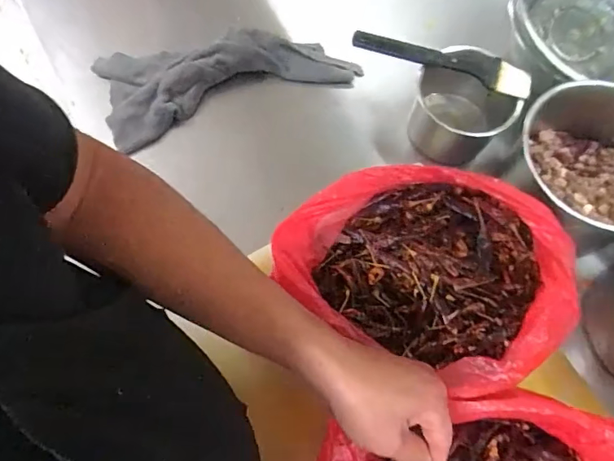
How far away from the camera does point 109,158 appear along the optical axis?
1.173 feet

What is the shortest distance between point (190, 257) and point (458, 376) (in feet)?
0.828

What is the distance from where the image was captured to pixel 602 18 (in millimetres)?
626

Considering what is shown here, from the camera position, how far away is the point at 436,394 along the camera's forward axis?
1.136ft

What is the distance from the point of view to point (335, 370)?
34.1cm

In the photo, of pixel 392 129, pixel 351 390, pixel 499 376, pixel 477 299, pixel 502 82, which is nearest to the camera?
pixel 351 390

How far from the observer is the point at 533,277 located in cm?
45.1

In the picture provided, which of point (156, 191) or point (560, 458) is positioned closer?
point (156, 191)

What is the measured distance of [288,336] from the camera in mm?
342

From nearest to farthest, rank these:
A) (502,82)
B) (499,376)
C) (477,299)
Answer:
(499,376)
(477,299)
(502,82)

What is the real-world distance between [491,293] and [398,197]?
137mm

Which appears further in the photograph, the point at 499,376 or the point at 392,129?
the point at 392,129

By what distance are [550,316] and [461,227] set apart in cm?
11.6

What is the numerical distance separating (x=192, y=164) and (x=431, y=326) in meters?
0.386

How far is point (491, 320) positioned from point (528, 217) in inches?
4.01

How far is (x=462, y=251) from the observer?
465mm

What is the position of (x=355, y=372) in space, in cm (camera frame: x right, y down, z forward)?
(3.5, 10.4, 34.4)

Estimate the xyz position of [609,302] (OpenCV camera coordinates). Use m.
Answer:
(0.352, 0.084, 0.548)

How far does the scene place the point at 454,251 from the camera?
1.534 feet

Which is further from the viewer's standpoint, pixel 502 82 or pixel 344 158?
pixel 344 158

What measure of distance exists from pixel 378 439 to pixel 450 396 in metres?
0.100

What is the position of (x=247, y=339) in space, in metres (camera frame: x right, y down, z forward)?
(-0.046, 0.083, 0.362)

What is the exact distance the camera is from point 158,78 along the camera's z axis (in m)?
0.616
